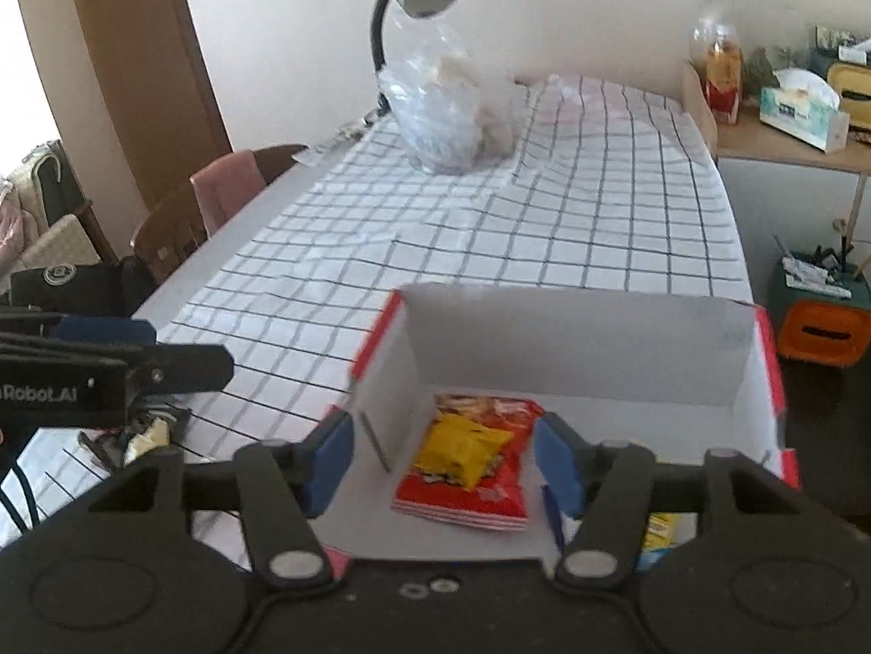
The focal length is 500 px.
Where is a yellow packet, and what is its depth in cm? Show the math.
Position in the image: (458, 449)
Edges: (427, 435), (491, 462)
Size in the image = sqrt((491 - 427)^2 + (462 - 435)^2) = 69 px
Actual size: about 5.0 cm
Depth = focal length * actual size / size in the image = 500 * 5.0 / 69 = 36.2 cm
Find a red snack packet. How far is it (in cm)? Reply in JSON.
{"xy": [496, 503], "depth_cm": 32.5}
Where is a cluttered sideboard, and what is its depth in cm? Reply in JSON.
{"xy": [801, 194], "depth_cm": 67.9}
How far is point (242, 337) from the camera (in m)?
0.551
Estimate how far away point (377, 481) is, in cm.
36.5
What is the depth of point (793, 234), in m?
0.720
